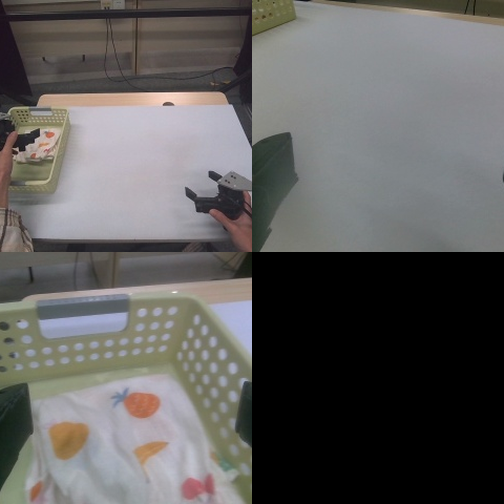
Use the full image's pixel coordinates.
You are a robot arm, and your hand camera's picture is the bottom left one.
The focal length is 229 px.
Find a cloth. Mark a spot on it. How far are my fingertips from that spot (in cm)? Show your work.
Where the fingertips would meet: pixel (131, 393), depth ≈ 11.4 cm
Cloth: pixel (135, 445), depth ≈ 17.5 cm
Ahead = object depth − fingertip depth = 17.5 − 11.4 = 6.1 cm
Right of the fingertips ≈ 0.9 cm
Down from the fingertips ≈ 4.4 cm
Distance = √(ahead² + right² + down²) = √(6.1² + 0.9² + 4.4²) = 7.6 cm
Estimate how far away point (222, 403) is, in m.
0.184
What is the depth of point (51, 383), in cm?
23.4
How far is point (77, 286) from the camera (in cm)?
153.9
